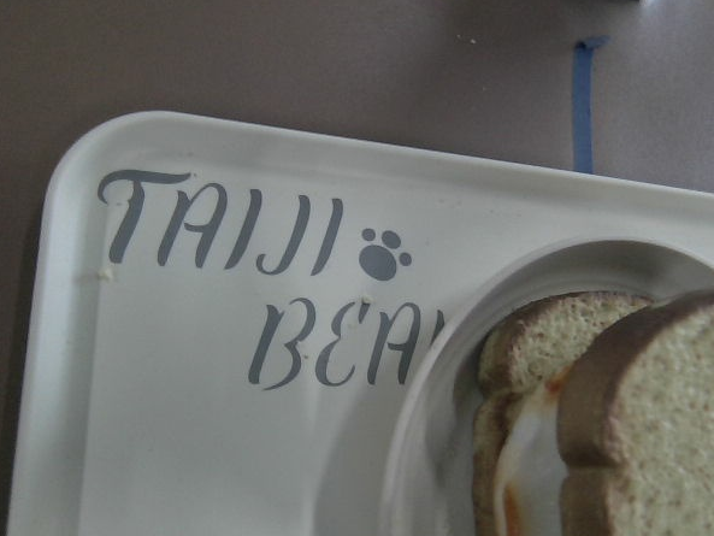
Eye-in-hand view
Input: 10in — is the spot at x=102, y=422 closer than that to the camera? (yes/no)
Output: Yes
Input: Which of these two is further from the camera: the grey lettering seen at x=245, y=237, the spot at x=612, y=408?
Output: The grey lettering seen at x=245, y=237
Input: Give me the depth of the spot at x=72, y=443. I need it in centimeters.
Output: Approx. 15.9cm
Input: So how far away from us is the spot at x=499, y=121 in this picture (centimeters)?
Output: Approx. 23.6cm
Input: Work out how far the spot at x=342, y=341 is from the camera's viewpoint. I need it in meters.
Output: Approx. 0.193m
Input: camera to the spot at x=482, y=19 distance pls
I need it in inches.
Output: Approx. 9.6in
